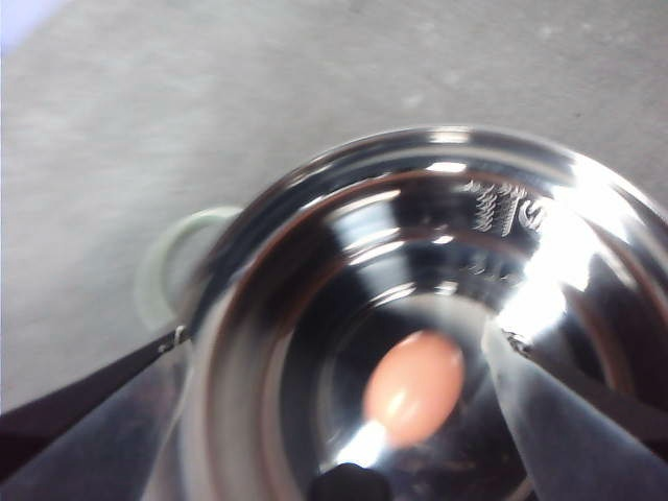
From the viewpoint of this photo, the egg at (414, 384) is 0.231 m away.
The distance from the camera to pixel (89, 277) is 0.404 m.
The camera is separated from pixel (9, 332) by 0.396 m.
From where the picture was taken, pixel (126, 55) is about 0.512 m away.
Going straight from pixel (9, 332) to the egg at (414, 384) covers 0.356 m.
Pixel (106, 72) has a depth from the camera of 0.508 m.
